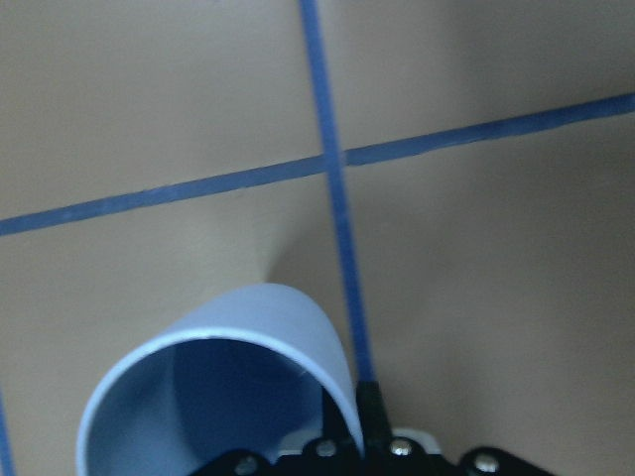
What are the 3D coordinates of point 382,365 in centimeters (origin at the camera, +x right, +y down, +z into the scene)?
(3.5, 7.4, 26.4)

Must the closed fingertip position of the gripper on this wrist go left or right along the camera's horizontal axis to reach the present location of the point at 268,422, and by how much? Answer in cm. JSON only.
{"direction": "left", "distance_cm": 3.5}

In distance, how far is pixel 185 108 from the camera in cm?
26.7

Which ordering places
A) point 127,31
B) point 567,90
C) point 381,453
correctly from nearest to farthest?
point 381,453, point 567,90, point 127,31

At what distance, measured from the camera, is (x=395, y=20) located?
252mm

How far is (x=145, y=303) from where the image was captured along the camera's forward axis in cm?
27.7

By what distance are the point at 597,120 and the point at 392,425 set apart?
8.01 inches

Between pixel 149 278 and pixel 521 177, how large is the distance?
221 mm

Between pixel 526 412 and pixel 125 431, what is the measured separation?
0.701 feet

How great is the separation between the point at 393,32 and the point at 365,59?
21 mm

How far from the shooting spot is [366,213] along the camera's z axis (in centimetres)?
26.0

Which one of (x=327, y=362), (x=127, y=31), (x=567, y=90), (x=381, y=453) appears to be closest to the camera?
(x=381, y=453)

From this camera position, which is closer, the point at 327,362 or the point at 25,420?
the point at 327,362

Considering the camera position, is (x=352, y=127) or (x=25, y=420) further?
(x=25, y=420)

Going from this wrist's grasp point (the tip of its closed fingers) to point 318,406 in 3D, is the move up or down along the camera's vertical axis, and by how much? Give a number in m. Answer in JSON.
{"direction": "down", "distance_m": 0.020}

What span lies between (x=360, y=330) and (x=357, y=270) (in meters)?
0.04

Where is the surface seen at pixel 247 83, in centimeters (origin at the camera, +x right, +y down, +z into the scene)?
(-4.3, -8.8, 26.3)

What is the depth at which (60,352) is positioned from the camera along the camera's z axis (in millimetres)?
284

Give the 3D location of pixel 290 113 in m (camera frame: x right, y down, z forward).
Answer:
(-0.018, -0.070, 0.261)

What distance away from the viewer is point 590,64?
0.798 ft

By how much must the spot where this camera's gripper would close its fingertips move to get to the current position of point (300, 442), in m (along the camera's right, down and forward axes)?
(-0.020, 0.018, 0.011)

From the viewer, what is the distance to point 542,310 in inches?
9.97

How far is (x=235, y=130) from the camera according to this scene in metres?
0.27

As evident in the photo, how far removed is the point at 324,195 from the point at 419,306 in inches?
3.26

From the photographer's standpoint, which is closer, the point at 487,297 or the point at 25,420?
the point at 487,297

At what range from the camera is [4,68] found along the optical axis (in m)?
0.28

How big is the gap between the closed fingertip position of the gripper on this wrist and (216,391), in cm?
7.2
